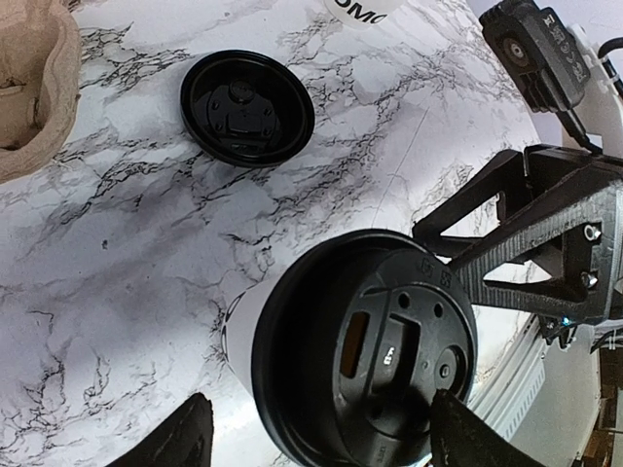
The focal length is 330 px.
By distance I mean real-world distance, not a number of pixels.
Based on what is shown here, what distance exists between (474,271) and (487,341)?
24.8cm

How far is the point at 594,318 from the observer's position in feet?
0.345

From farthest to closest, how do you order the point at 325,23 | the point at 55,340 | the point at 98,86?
the point at 325,23
the point at 98,86
the point at 55,340

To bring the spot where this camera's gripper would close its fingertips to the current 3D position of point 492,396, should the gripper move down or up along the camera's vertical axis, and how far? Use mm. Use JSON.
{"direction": "down", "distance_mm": 124}

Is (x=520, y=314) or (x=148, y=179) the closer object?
(x=148, y=179)

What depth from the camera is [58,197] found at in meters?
0.146

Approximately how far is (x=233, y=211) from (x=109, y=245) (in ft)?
0.257

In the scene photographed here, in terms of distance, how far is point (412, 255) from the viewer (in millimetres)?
101

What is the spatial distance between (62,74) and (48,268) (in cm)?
10.2

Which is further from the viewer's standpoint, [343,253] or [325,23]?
[325,23]

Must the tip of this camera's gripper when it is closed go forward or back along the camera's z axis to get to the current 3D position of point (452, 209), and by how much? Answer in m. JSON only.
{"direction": "forward", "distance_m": 0.067}

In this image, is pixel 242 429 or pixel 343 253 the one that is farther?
pixel 242 429

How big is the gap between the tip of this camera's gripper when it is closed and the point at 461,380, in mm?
52

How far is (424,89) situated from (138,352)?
35.5 centimetres

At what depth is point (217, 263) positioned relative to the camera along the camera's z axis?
7.45 inches

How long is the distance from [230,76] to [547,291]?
0.740ft

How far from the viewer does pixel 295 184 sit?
0.734ft

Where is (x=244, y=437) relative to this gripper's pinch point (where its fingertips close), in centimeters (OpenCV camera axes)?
(-4.7, 7.0, 8.4)

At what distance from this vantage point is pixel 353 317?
85 mm

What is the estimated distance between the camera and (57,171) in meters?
0.147

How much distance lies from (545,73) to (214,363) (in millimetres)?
224

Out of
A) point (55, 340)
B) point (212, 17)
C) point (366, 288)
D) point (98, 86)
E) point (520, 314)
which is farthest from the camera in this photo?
point (520, 314)

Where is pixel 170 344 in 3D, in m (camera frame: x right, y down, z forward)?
(-0.083, 0.059, 0.167)

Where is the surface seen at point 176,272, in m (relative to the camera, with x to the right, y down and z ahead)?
(-0.081, 0.019, 0.176)

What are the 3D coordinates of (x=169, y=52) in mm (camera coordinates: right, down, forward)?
(-104, -133, 190)

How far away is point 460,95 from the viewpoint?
0.363 metres

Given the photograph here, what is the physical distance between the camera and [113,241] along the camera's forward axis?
0.160 metres
